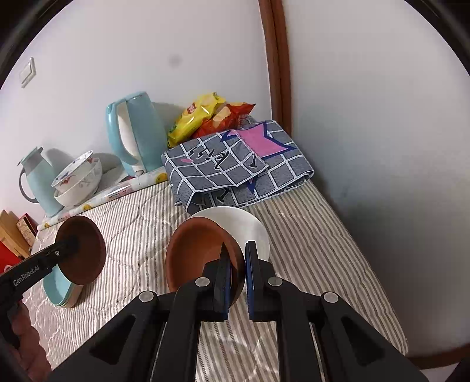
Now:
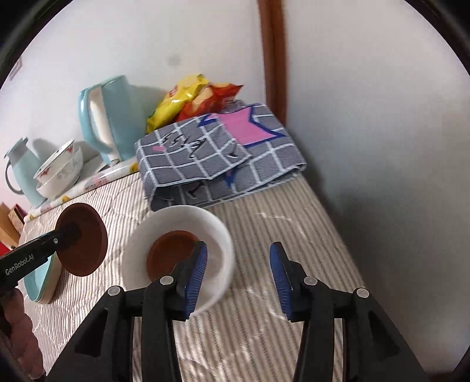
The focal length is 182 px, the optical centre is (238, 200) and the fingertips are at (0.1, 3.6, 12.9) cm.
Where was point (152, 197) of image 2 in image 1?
[189, 202]
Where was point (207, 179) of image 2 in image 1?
[234, 186]
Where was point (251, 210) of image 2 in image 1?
[272, 211]
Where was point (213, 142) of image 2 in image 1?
[235, 155]
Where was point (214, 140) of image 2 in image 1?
[236, 153]
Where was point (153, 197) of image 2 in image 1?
[190, 201]
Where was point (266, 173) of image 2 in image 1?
[282, 180]
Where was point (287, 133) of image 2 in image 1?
[296, 146]
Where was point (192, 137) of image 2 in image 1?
[216, 150]
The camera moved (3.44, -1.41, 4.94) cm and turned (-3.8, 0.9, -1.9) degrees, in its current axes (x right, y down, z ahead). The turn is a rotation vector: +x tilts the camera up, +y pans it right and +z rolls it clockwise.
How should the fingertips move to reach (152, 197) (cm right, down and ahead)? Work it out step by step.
In image 1: (189, 202)
Lens distortion: too large to triangulate
Estimated depth ≈ 21.5 cm
Right of the camera ≈ -11.2 cm
Down from the camera ≈ -0.4 cm
Offset = (right, down, depth) - fingertips = (-11.2, -0.4, 21.5) - (0.1, 3.6, 12.9) = (-11.3, -4.0, 8.6) cm
If I closed now, would that point be between the fingertips? no
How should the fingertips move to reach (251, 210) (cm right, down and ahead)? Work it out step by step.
In image 1: (272, 211)
Lens distortion: small
Without the rotation = (272, 211) rotated by (3.8, -0.9, 1.9) degrees = (269, 200)
Parallax in x = 269 - 251 = 18 px
Pixels from centre = 269 - 238 = 31 px
Depth = (focal length * move right - pixels from centre * move ahead) / parallax = (182 * 3.44 - 31 * 4.94) / 18 = (626.08 - 153.14) / 18 = 472.94 / 18 = 26.3 cm
Right of the camera = (x - centre x) * depth / focal length = (251 - 238) * 26.3 / 182 = 1.9 cm
Down from the camera = (y - centre y) * depth / focal length = (210 - 200) * 26.3 / 182 = 1.4 cm
Offset = (right, down, depth) - fingertips = (1.9, 1.4, 26.3) - (0.1, 3.6, 12.9) = (1.8, -2.2, 13.4) cm
If I closed now, would that point be between the fingertips? no
